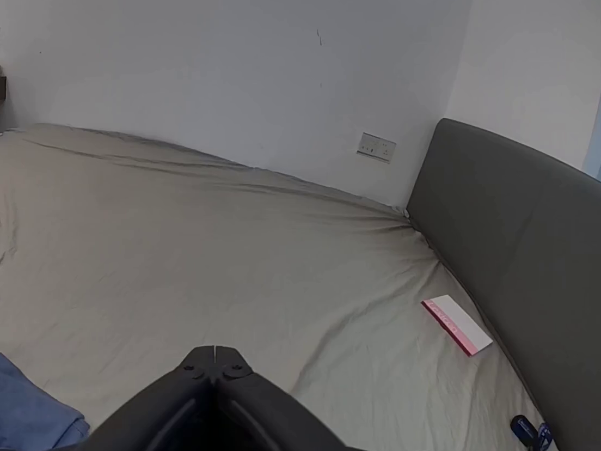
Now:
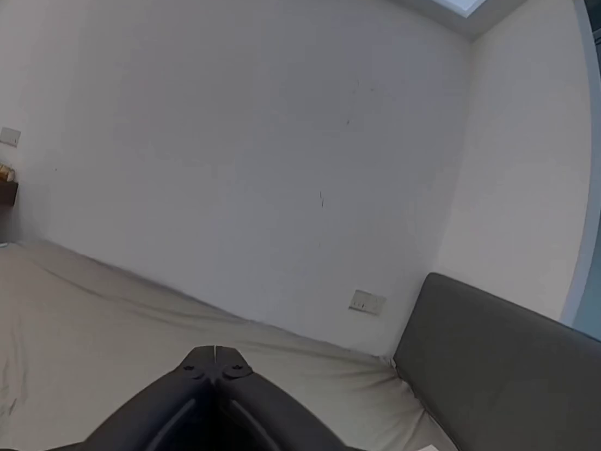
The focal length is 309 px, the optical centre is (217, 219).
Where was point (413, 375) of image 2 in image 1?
[427, 226]
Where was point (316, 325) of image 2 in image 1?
[323, 171]
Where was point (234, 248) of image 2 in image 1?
[231, 94]
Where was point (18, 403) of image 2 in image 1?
[7, 257]
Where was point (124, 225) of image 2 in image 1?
[115, 88]
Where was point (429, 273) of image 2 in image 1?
[441, 119]
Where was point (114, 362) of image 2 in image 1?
[107, 209]
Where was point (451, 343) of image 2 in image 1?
[464, 190]
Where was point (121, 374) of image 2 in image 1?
[114, 218]
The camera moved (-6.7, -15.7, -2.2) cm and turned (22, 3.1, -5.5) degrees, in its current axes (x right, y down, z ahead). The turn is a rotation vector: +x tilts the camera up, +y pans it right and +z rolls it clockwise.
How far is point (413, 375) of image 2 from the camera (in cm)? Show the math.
Match in image 1: (427, 226)
Lens distortion: too large to triangulate
Depth by eye ~ 107.6 cm
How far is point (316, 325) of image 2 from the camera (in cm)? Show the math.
Match in image 1: (323, 171)
Lens distortion: too large to triangulate
Depth by eye ~ 141.0 cm
